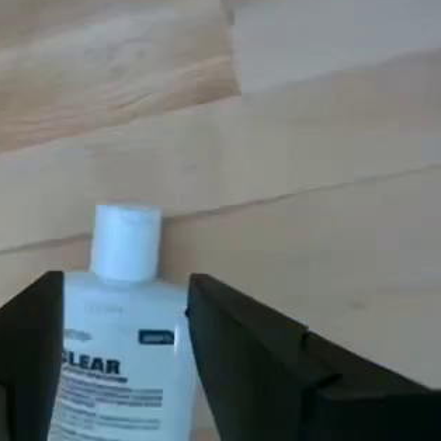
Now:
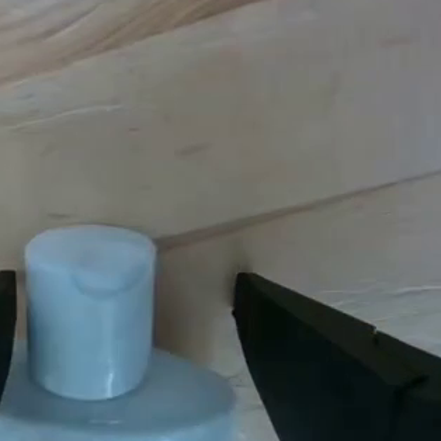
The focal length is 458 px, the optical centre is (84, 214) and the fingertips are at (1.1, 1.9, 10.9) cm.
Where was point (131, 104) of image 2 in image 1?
[160, 144]
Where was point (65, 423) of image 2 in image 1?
[105, 289]
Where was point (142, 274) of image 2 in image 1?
[154, 222]
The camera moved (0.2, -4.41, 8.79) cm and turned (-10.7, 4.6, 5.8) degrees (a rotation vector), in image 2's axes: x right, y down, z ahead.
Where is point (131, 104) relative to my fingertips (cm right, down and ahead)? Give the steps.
Same point in image 1: (160, 144)
Lens distortion: small
With the camera's turn undone = (160, 144) rotated by (10.7, -4.6, -5.8) degrees = (113, 48)
Parallax in y = 48 - 104 = -56 px
Pixels from centre = 48 - 214 = -166 px
Depth = (focal length * move down - pixels from centre * move ahead) / parallax = (458 * (-4.41) - (-166) * 8.79) / (-56) = (-2019.78 - (-1459.14)) / (-56) = -560.64 / (-56) = 10.0 cm
Right of the camera = (x - centre x) * depth / focal length = (131 - 84) * 10.0 / 458 = 1.0 cm
Down from the camera = (y - centre y) * depth / focal length = (104 - 214) * 10.0 / 458 = -2.4 cm
Offset = (right, down, depth) - fingertips = (1.0, -2.4, 10.0) - (1.1, 1.9, 10.9) = (-0.1, -4.3, -0.9) cm
Between the fingers? no
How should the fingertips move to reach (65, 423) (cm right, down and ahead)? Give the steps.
Same point in image 1: (105, 289)
Lens distortion: small
With the camera's turn undone = (105, 289) rotated by (10.7, -4.6, -5.8) degrees = (71, 202)
Parallax in y = 202 - 423 = -221 px
Pixels from centre = 202 - 214 = -12 px
Depth = (focal length * move down - pixels from centre * move ahead) / parallax = (458 * (-4.41) - (-12) * 8.79) / (-221) = (-2019.78 - (-105.48)) / (-221) = -1914.3 / (-221) = 8.7 cm
Right of the camera = (x - centre x) * depth / focal length = (65 - 84) * 8.7 / 458 = -0.4 cm
Down from the camera = (y - centre y) * depth / focal length = (423 - 214) * 8.7 / 458 = 4.0 cm
Offset = (right, down, depth) - fingertips = (-0.4, 4.0, 8.7) - (1.1, 1.9, 10.9) = (-1.5, 2.1, -2.2) cm
Between the fingers? maybe
